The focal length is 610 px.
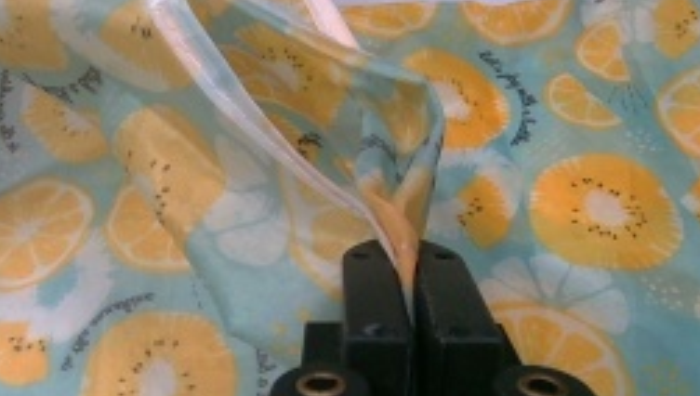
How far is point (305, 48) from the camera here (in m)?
0.156

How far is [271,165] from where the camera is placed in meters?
0.153

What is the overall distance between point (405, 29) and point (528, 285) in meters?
0.130

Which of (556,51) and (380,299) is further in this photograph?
(556,51)

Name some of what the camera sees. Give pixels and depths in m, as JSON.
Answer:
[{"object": "fruit-print bag", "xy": [163, 188], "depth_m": 0.171}]

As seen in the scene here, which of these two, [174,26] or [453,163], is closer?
[174,26]

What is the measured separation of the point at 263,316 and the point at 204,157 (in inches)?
1.83

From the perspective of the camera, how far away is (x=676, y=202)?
202mm

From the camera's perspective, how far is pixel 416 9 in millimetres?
269

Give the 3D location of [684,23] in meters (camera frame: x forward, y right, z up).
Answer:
(0.252, 0.134, 0.070)

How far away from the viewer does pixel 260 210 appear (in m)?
0.163

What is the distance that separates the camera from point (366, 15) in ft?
0.886

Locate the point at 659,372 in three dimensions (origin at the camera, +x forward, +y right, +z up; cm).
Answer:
(16.6, 8.5, -4.8)

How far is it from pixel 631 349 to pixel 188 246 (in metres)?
0.128

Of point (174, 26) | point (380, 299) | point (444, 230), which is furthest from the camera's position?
point (444, 230)

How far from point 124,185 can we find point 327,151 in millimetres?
93

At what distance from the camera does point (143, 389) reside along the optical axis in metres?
0.173

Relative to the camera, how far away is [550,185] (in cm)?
21.2
